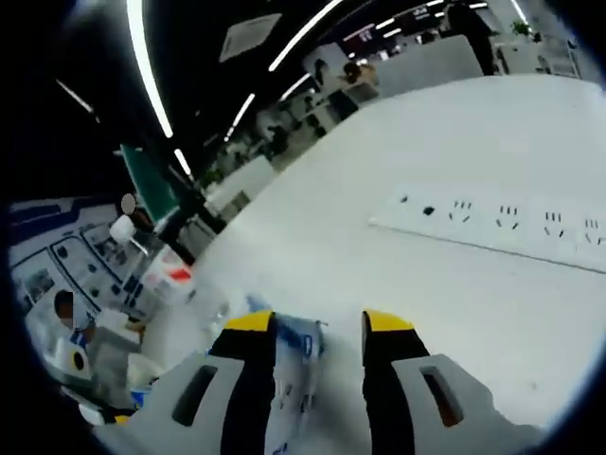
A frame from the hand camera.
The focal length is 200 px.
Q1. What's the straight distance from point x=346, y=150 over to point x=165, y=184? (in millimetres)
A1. 510 millimetres

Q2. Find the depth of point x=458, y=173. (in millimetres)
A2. 149 millimetres

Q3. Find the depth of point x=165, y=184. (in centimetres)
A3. 46.2 centimetres

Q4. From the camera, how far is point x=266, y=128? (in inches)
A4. 160.7 inches

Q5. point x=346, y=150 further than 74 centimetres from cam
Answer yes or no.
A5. no

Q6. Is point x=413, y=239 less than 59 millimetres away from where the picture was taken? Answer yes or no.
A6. no

